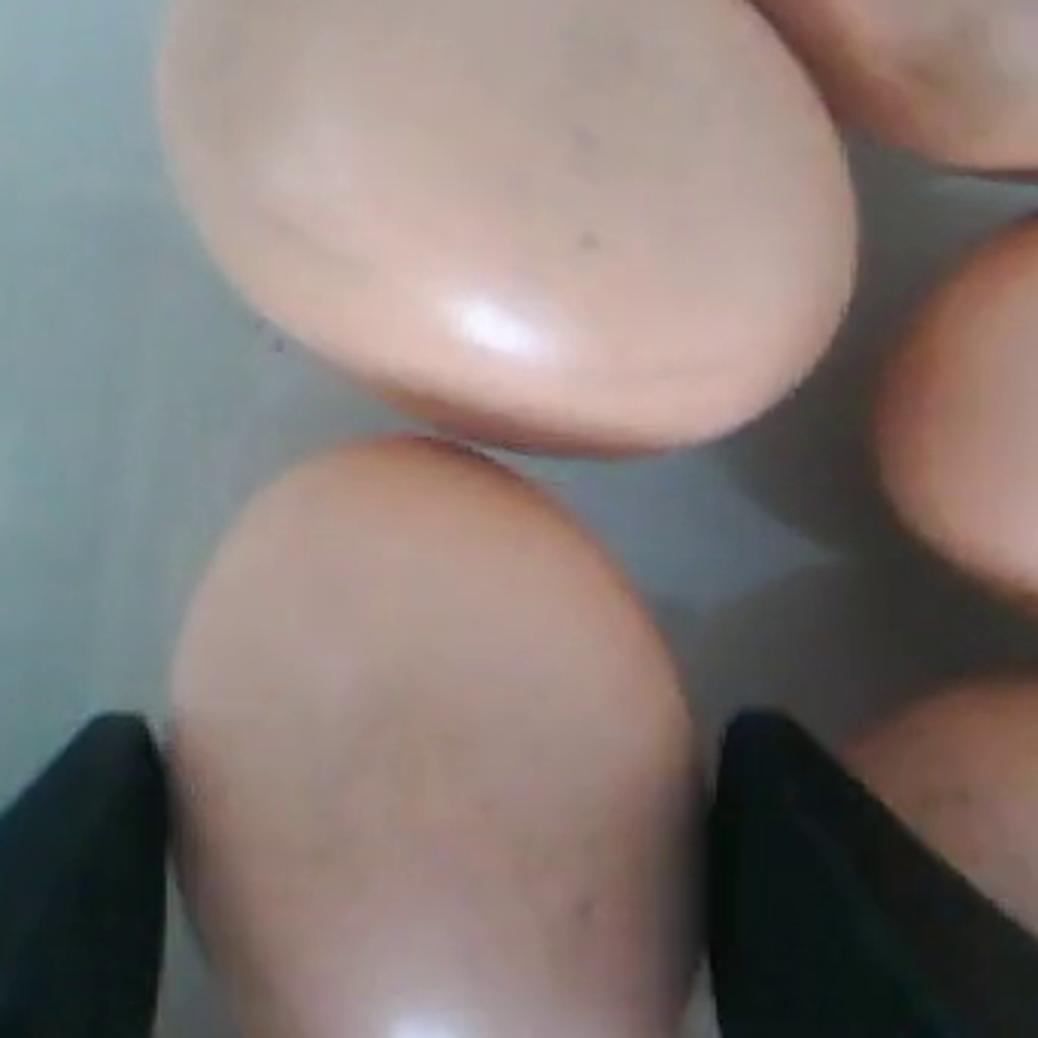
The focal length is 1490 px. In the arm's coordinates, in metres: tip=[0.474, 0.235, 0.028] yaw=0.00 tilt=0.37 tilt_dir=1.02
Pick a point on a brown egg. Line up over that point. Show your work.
Brown egg: at (493, 144)
Spot straight below the gripper: (443, 821)
Offset right in the image ≈ -0.001 m
Offset up in the image ≈ 0.052 m
Image right, in the arm's axes = (cos(yaw), sin(yaw)) = (cos(0.00), sin(0.00)) = (1.000, 0.000)
Image up, in the arm's axes = (-sin(yaw), cos(yaw)) = (0.000, 1.000)
Move = offset right × image right + offset up × image up = -0.001 × (1.000, 0.000) + 0.052 × (0.000, 1.000) = (-0.001, 0.052) m
Goal = tip + move = (0.474, 0.235) + (-0.001, 0.052) = (0.473, 0.287) m
Length of the move = √((-0.001)² + 0.052²) = 0.052 m
Lined up before moving (within 0.02 m)? 0.052 ≥ 0.02, so no
